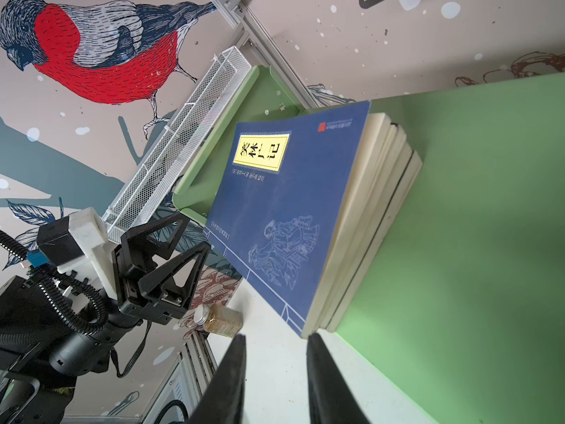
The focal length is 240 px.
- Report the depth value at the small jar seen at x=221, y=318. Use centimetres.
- 57.5 cm.
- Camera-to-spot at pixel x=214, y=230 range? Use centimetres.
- 25.9 cm.
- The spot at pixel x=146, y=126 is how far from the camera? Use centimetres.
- 53.5 cm.
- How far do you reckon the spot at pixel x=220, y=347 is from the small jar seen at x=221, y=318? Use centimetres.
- 11.0 cm.
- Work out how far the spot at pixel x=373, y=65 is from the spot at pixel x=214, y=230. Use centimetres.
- 46.7 cm.
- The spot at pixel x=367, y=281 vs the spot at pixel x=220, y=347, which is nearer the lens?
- The spot at pixel x=367, y=281.
